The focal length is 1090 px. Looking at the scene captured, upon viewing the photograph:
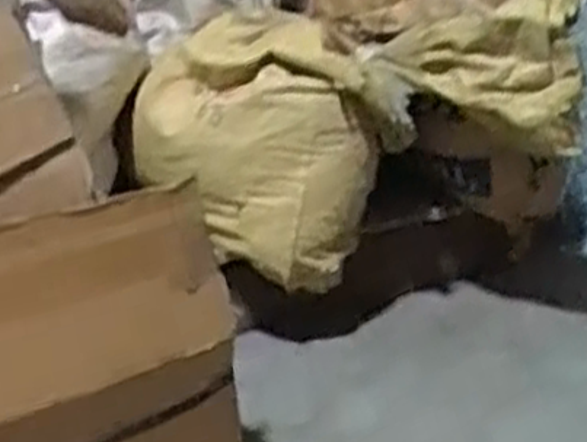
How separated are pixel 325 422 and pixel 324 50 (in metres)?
0.38

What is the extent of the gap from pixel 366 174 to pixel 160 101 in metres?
0.24

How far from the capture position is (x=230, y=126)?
1.15 metres

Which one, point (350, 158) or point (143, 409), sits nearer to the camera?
point (143, 409)

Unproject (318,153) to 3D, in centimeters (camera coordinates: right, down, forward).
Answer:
(2.6, -7.0, 113.1)

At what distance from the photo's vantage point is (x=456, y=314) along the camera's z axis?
129.3cm

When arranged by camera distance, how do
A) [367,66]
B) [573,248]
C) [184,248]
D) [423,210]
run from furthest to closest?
[573,248]
[423,210]
[367,66]
[184,248]

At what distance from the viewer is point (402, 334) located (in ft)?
4.07

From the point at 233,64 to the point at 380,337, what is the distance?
0.35 metres

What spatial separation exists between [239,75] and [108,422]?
44.2cm

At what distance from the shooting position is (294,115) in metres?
1.15

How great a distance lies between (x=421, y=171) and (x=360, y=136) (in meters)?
0.14

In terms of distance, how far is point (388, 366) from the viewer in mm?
1174

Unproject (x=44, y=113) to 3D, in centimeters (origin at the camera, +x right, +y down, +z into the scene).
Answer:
(-19.3, -8.3, 84.8)

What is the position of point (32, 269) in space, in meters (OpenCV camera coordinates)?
(-0.188, 0.035, 0.789)

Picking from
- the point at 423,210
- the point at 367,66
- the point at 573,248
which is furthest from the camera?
the point at 573,248

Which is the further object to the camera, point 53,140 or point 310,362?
point 310,362

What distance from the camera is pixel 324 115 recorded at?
1150 millimetres

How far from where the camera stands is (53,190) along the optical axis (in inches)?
34.52

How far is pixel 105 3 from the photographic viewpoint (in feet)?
3.83

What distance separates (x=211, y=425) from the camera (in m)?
0.91

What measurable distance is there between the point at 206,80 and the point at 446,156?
29.0 centimetres

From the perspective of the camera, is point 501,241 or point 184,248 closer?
point 184,248
